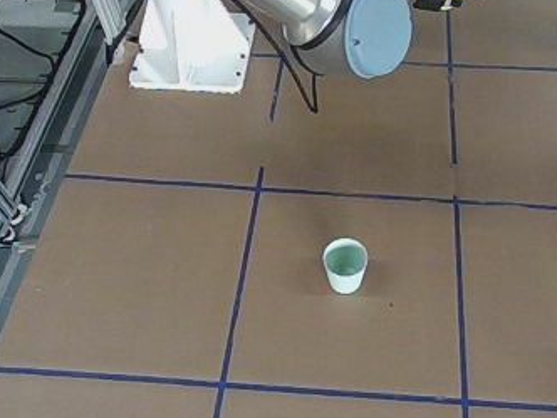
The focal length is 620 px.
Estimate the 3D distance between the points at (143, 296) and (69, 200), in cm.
27.8
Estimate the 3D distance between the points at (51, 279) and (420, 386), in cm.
68.7
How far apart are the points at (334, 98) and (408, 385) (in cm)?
67.3
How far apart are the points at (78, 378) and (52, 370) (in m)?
0.05
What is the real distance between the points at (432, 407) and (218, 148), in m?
0.68
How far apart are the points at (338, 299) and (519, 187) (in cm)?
44.7
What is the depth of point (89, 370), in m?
1.04
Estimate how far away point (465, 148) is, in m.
1.32
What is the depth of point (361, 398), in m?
1.01
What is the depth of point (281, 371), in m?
1.03
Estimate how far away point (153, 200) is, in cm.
123.6
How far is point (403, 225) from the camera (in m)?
1.20
